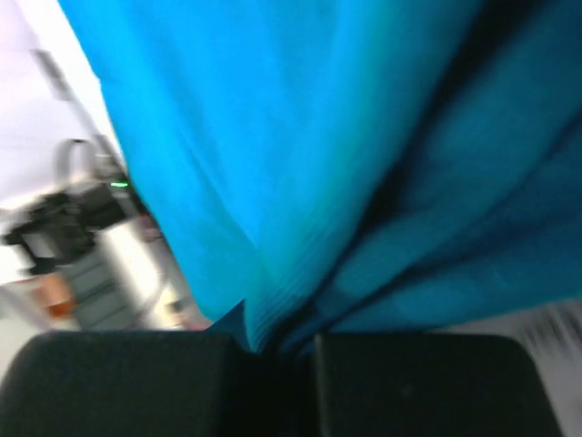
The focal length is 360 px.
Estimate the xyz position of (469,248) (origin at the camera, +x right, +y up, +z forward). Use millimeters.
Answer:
(33, -5, 66)

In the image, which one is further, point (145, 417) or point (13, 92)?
point (13, 92)

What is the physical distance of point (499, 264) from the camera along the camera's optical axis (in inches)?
2.55

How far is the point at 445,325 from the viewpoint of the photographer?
71 mm

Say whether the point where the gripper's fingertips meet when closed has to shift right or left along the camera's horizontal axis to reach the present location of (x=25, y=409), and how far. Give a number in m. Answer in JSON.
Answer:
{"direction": "left", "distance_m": 0.021}

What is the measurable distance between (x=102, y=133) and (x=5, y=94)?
237mm

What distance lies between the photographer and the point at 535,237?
0.06 m

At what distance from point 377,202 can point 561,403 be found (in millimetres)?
56

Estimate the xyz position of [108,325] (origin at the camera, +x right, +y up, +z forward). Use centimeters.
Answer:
(-108.7, -61.2, 210.8)

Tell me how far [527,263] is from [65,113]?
0.80 m

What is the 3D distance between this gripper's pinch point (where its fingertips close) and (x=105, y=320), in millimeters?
2319

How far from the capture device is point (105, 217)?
0.47m

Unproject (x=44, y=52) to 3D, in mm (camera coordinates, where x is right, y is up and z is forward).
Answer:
(-406, 279, 580)

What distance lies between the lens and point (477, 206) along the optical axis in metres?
0.06

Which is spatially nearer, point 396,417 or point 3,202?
point 396,417

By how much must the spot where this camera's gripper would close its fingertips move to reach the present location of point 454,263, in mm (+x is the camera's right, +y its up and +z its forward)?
(32, 11, -82)

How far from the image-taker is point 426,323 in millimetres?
71

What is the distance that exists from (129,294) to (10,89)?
1.77 meters

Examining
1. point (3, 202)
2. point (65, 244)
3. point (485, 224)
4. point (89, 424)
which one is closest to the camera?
point (89, 424)

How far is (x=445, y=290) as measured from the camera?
0.07 meters

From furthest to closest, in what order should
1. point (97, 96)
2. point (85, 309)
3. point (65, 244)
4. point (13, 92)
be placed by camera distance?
point (85, 309)
point (13, 92)
point (65, 244)
point (97, 96)

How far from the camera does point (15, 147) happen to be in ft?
2.16

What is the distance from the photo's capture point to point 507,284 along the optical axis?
0.212 ft

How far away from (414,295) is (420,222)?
15 millimetres

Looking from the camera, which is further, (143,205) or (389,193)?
(143,205)

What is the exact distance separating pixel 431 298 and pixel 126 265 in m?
2.35

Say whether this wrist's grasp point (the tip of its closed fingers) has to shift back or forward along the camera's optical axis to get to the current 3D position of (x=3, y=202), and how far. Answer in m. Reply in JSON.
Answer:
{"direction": "forward", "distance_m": 0.566}
